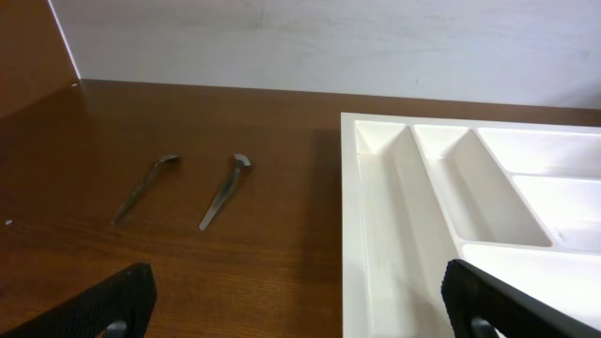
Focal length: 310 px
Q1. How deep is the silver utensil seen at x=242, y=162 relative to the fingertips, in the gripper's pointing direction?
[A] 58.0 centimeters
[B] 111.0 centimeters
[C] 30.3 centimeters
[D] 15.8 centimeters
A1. C

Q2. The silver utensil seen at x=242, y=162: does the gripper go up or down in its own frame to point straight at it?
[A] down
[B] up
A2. A

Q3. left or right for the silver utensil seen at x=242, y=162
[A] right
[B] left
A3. B

